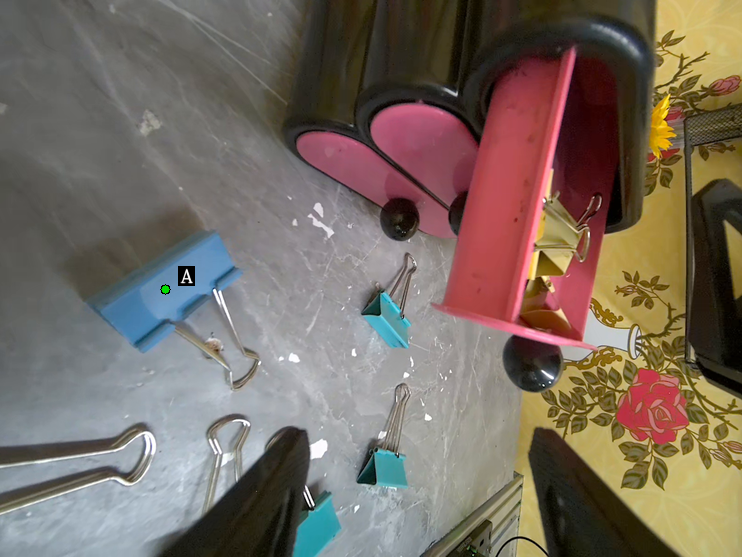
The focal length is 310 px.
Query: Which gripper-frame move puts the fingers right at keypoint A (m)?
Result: The move is 0.107 m left, 0.021 m up and 0.053 m forward.
